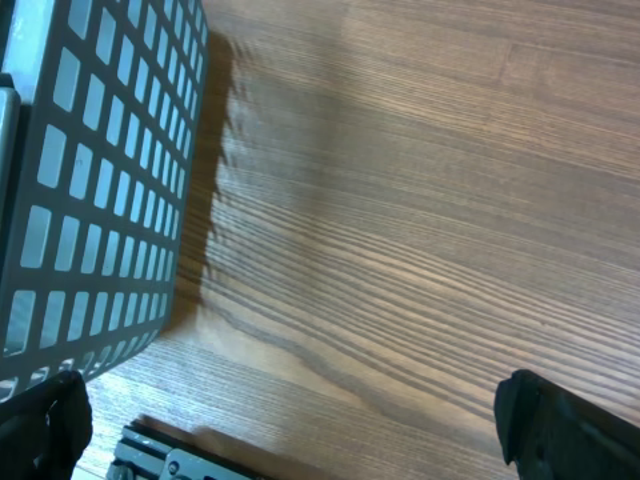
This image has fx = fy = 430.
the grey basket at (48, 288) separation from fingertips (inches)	6.1
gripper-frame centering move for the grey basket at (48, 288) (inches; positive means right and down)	[-4.5, 1.4]
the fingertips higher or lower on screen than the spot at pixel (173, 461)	higher
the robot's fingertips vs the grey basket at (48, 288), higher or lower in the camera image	lower
